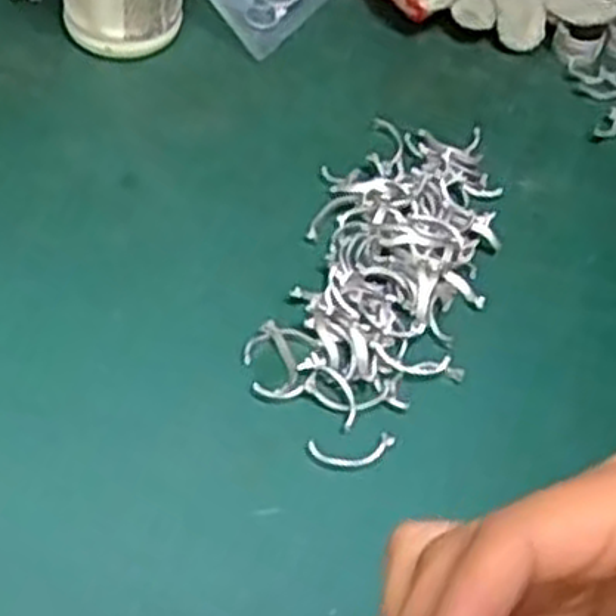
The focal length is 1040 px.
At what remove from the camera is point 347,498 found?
42.5 cm

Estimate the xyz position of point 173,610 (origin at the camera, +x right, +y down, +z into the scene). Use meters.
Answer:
(-0.050, 0.110, 0.386)

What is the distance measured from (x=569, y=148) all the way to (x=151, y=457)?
0.294 m

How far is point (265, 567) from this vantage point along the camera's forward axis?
1.323 ft

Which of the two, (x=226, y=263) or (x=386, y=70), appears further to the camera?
(x=386, y=70)

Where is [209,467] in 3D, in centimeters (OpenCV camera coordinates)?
(-4.1, 6.4, 42.4)

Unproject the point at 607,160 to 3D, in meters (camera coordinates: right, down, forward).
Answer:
(0.161, -0.080, 0.575)

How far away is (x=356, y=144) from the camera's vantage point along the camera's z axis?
0.551 meters

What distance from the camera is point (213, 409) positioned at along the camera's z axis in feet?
1.443

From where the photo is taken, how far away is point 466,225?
1.688 ft

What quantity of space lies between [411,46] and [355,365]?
239mm

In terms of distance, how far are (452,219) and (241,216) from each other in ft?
0.337

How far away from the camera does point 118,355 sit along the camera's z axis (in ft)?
1.475

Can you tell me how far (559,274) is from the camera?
0.519 m

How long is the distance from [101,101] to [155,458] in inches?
8.73

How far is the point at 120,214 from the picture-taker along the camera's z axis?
20.01 inches

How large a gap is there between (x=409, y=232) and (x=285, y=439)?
12.6 cm

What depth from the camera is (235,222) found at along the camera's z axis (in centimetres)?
51.0
